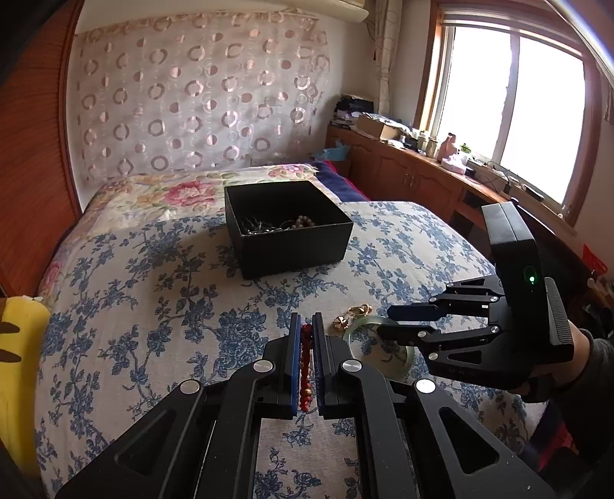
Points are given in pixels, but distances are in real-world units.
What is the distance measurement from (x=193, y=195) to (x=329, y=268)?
3.245 feet

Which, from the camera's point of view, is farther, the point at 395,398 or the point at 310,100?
the point at 310,100

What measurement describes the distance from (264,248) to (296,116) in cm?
210.8

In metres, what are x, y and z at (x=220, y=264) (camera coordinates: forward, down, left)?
(0.263, 0.004, 0.100)

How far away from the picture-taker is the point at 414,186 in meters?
1.420

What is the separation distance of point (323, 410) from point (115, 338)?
212mm

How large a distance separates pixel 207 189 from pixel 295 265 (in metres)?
1.011

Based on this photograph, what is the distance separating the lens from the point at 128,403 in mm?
121

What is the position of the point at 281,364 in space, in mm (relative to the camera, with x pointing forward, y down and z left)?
(84, 39, 10)

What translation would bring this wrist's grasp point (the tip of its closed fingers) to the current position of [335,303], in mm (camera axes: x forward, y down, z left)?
(110, 9, -30)

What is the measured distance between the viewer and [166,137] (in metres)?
1.507

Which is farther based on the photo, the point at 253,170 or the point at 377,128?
the point at 377,128

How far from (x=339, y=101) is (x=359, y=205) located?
6.986 feet

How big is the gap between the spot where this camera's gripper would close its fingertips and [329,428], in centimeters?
9.1

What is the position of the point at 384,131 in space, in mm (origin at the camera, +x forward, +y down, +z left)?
(1550, -1001, -599)

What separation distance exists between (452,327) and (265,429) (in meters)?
0.224

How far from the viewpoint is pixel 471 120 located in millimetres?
1275

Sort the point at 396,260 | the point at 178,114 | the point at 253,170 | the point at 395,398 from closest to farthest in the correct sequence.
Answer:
1. the point at 395,398
2. the point at 396,260
3. the point at 253,170
4. the point at 178,114

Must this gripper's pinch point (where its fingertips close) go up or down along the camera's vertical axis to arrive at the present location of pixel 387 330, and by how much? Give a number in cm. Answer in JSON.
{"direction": "down", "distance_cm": 2.9}

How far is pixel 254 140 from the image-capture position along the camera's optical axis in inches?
74.65

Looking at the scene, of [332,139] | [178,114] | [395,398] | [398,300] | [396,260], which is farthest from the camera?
[332,139]

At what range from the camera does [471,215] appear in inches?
42.69

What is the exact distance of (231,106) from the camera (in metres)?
1.603

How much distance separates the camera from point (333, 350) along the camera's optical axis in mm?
93

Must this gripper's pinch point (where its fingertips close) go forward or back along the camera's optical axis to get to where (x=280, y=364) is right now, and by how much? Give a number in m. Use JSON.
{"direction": "back", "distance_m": 0.046}

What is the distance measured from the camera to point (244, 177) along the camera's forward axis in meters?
1.232

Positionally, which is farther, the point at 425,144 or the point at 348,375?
the point at 425,144
